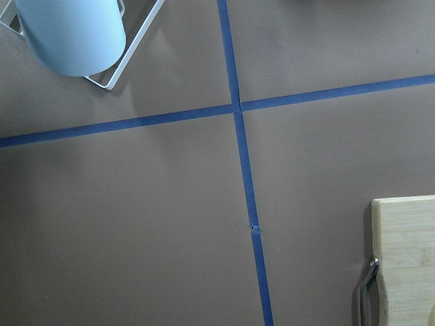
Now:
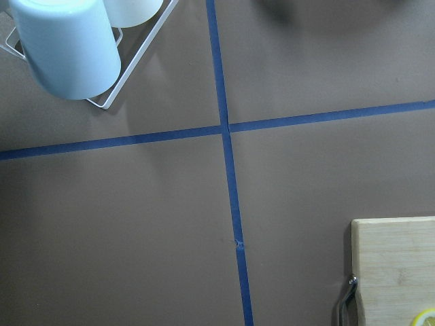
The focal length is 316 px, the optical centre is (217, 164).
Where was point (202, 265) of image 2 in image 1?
[216, 251]
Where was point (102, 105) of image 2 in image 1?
[105, 85]
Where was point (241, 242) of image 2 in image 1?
[257, 226]
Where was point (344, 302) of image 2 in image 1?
[365, 285]
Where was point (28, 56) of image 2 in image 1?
[27, 29]
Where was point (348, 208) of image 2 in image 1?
[368, 187]
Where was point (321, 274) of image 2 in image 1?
[341, 256]
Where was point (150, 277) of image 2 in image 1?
[163, 265]
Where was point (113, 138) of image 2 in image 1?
[119, 120]
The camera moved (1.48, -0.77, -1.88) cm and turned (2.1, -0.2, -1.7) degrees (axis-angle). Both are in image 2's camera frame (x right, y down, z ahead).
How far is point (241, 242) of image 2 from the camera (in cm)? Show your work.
Same point in image 1: (257, 226)
Lens distortion: small
Without the rotation = (257, 226) rotated by (-2.1, 0.2, 1.7) degrees = (256, 239)
Shift in x = 256 - 241 = 15 px
Pixels from centre = 256 - 217 = 39 px
Depth = (focal length * move right - pixels from centre * move ahead) / shift = (316 * 1.48 - 39 * (-1.88)) / 15 = (467.68 - (-73.32)) / 15 = 541 / 15 = 36.1 cm
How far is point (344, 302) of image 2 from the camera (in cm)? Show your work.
Same point in image 1: (365, 285)
Lens distortion: small
Without the rotation = (365, 285) rotated by (-2.1, 0.2, 1.7) degrees = (365, 303)
Shift in x = 365 - 344 = 21 px
Pixels from centre = 365 - 217 = 148 px
Depth = (focal length * move right - pixels from centre * move ahead) / shift = (316 * 1.48 - 148 * (-1.88)) / 21 = (467.68 - (-278.24)) / 21 = 745.92 / 21 = 35.5 cm
